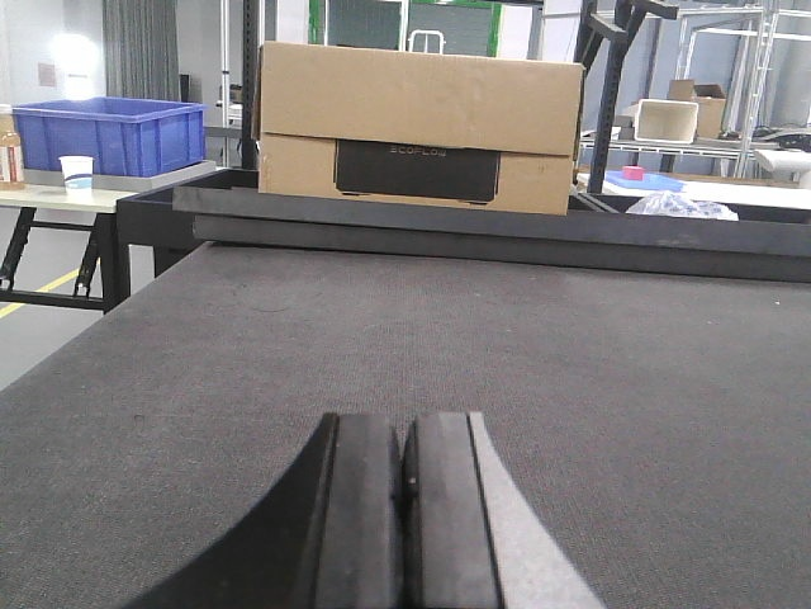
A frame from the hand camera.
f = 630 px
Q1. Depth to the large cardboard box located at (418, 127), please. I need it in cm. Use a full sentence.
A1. The distance from the camera to the large cardboard box located at (418, 127) is 88.5 centimeters.

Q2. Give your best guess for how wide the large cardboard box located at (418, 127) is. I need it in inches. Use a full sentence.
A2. Edge to edge, the large cardboard box located at (418, 127) spans 8.1 inches.

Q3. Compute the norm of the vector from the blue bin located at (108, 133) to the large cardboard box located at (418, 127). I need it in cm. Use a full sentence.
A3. The segment joining the blue bin located at (108, 133) and the large cardboard box located at (418, 127) has a length of 83.4 centimeters.

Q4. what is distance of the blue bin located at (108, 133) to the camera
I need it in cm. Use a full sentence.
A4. In this image, the depth of the blue bin located at (108, 133) is roughly 139.2 centimeters.

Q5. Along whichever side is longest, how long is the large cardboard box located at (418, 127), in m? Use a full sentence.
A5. A ruler laid along the large cardboard box located at (418, 127) would read about 0.450 meters.

